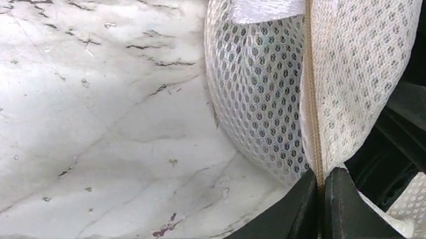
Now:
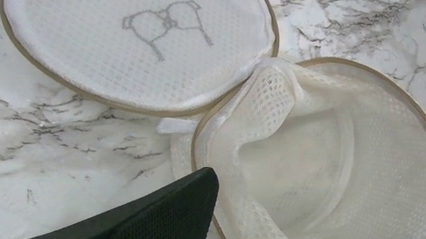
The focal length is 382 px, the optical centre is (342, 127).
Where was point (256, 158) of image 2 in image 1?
hidden
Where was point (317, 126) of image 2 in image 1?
hidden
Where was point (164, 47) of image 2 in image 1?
out of view
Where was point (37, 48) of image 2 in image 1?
out of view
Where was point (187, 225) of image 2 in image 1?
on the gripper
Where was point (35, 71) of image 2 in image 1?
out of view
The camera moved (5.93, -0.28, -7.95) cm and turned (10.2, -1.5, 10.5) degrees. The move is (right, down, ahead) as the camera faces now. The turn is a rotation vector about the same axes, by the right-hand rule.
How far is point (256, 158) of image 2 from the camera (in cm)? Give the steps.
In image 1: hidden, so can't triangulate
Depth: about 31.2 cm
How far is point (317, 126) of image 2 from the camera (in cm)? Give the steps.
In image 1: hidden, so can't triangulate
Depth: about 34.9 cm
